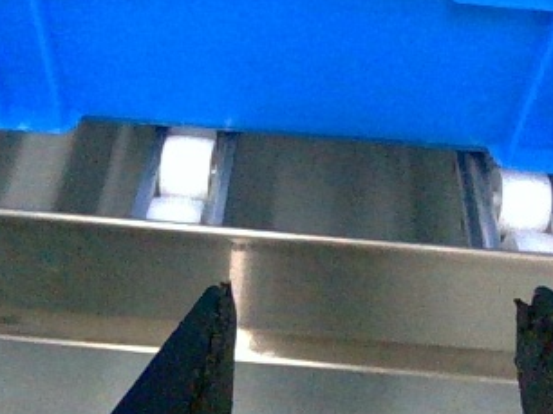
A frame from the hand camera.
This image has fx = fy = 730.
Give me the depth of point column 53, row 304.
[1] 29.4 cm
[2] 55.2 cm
1
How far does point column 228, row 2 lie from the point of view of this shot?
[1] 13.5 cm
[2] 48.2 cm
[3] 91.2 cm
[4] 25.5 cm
4
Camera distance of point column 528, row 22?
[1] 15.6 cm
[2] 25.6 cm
2
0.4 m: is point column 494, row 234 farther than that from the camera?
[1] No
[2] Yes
1
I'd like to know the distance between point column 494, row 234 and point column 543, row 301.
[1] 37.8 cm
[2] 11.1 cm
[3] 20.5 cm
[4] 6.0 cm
3
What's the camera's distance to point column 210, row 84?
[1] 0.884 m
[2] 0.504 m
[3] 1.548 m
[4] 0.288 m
4
